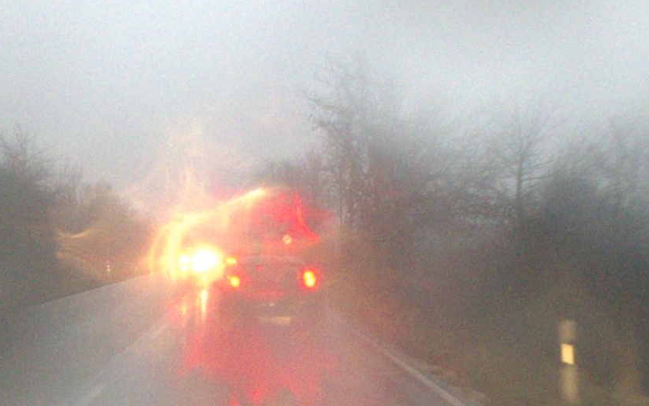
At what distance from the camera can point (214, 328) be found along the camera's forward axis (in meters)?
18.6

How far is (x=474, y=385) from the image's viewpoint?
1452cm

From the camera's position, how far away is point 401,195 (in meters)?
46.1

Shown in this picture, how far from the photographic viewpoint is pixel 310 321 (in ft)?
61.0

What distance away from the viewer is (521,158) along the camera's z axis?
34251mm

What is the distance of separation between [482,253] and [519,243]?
11.0 ft

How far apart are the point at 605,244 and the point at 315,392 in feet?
18.4

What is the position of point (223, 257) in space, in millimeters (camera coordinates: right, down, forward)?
(-4000, 2048, 49681)

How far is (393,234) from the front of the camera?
4780 centimetres

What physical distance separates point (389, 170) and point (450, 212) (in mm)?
4256

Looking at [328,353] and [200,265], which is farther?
[200,265]

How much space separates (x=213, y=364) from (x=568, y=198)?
32.8 feet

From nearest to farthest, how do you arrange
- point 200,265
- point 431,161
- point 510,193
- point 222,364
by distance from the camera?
point 222,364 → point 510,193 → point 431,161 → point 200,265

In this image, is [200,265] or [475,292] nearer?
[475,292]

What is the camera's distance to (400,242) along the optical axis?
157 feet

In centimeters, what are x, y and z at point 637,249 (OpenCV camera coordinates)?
(485, 68, 1977)

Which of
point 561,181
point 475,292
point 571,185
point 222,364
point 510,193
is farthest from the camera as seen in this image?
point 510,193

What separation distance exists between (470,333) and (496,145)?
12.6 m

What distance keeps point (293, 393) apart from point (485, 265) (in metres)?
13.2

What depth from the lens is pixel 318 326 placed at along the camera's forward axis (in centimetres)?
1861

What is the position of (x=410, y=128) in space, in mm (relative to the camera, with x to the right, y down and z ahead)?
(3168, -2633, 47231)

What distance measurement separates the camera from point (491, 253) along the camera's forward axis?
1215 inches

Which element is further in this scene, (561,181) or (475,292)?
(475,292)
